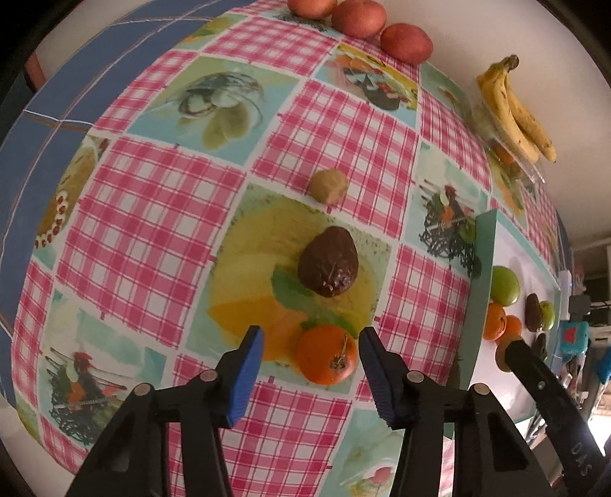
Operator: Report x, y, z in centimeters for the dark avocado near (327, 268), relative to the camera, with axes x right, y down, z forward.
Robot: (1.0, 0.0, 12.6)
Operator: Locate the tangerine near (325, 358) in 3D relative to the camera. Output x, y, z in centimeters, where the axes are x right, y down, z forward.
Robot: (0.9, 4.7, 11.8)
